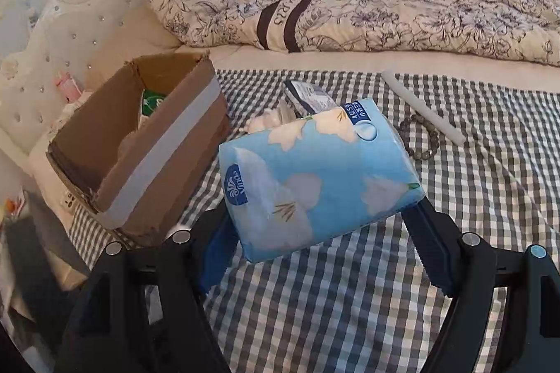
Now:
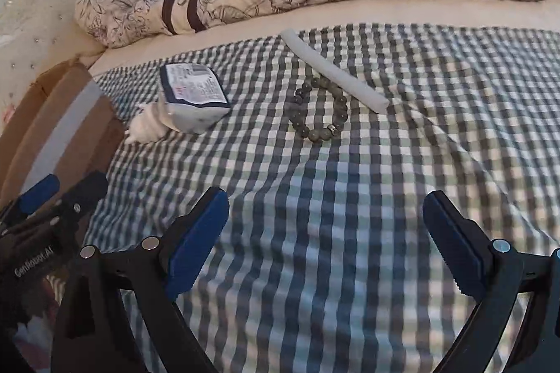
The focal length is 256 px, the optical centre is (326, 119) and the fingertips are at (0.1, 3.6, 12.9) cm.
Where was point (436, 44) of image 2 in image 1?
[496, 100]
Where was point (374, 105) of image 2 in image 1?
[456, 140]
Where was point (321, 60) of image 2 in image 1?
[417, 102]
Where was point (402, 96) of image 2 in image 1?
[473, 136]
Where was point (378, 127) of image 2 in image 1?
[458, 155]
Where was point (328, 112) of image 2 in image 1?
[425, 141]
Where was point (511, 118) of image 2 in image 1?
[542, 158]
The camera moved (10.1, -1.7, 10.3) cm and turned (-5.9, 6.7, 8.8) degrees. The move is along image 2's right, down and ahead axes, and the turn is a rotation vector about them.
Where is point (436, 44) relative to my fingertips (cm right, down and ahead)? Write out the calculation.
Same point in image 1: (496, 100)
Lens distortion: too large to triangulate
Estimated depth ≈ 29.4 cm
Right of the camera ≈ 14.0 cm
Down from the camera ≈ -9.6 cm
From the fingertips = (right, down, depth) - fingertips = (14.0, -9.6, 29.4) - (0.1, 3.6, 12.9) = (13.9, -13.2, 16.5) cm
Would closing now pinch that exact spot? no
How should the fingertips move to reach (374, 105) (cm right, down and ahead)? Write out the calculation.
Same point in image 1: (456, 140)
Lens distortion: too large to triangulate
Estimated depth ≈ 25.7 cm
Right of the camera = (x - centre x) · depth / focal length = (374 - 326) · 25.7 / 256 = 4.8 cm
Down from the camera = (y - centre y) · depth / focal length = (105 - 119) · 25.7 / 256 = -1.4 cm
From the fingertips = (right, down, depth) - fingertips = (4.8, -1.4, 25.7) - (0.1, 3.6, 12.9) = (4.7, -5.0, 12.8) cm
Would closing now pinch that exact spot? no
